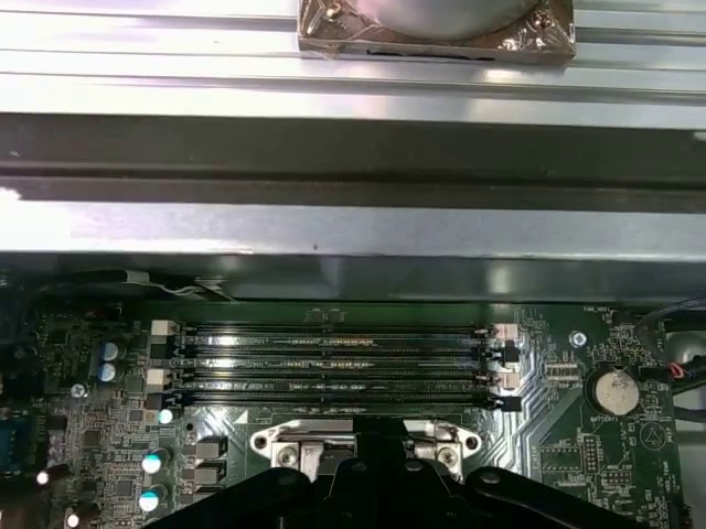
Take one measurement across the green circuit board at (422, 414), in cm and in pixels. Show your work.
True span ≈ 28.6 cm
Edges: (51, 414), (672, 414)
Apparent span = 672 - 51 = 621 px
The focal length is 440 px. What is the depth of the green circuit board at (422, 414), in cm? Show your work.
Distance = focal length * true span / apparent span = 440 * 28.6 / 621 = 20.3 cm
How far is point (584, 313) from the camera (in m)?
0.209
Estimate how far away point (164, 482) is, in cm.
19.2
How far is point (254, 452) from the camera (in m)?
0.195
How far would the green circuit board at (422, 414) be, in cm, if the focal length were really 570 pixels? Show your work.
Distance = focal length * true span / apparent span = 570 * 28.6 / 621 = 26.3 cm
